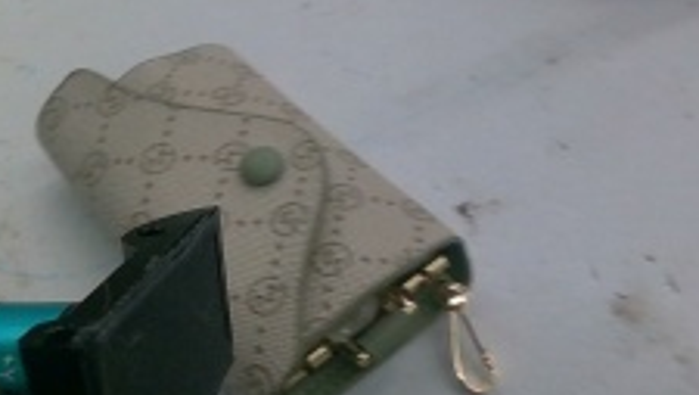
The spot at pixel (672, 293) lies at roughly 166 mm from the camera.
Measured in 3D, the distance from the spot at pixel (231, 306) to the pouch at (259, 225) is 19 mm.
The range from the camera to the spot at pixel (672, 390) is 149 mm.
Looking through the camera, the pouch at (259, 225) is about 148 mm away.
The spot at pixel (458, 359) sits 157 mm from the camera.
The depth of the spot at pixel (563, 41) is 237 mm.
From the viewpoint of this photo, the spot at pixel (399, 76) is 228 mm away.
